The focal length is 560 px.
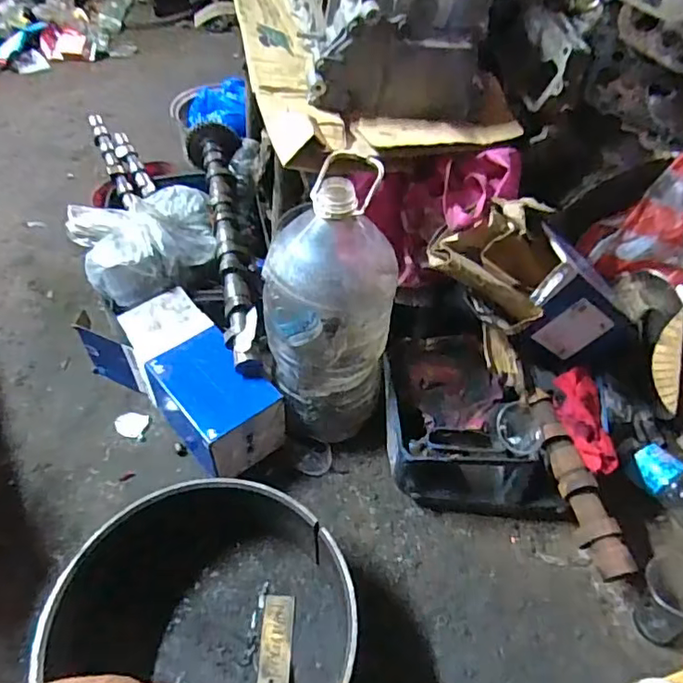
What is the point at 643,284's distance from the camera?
34.96 inches

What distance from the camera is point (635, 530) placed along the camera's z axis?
82.2 centimetres

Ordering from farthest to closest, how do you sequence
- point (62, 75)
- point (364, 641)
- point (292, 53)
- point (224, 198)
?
point (62, 75)
point (224, 198)
point (292, 53)
point (364, 641)

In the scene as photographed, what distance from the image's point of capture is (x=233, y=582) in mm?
742

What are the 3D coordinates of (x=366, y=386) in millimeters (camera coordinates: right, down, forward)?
(36, 65, 818)

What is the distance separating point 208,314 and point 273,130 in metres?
0.327

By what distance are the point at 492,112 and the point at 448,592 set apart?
653 millimetres

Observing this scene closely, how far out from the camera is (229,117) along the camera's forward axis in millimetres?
1134

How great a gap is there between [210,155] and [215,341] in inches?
17.19

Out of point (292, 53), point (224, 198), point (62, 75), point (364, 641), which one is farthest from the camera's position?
point (62, 75)

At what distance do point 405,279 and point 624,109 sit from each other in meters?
0.354

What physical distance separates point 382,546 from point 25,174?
121.2 centimetres

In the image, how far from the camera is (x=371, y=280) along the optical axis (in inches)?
26.47

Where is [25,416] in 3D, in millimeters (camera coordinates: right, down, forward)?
(-514, 123, 915)

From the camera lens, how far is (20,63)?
5.577 ft

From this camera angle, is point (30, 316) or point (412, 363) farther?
point (30, 316)

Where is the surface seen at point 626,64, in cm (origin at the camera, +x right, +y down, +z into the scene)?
(35.4, -34.5, 69.9)

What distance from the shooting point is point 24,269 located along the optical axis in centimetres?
113.3

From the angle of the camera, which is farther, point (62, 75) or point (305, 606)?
point (62, 75)

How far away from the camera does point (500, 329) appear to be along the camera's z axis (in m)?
0.752

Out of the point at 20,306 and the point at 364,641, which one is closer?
the point at 364,641

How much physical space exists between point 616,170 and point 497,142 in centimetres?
21.9

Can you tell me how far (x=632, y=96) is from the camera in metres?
0.718
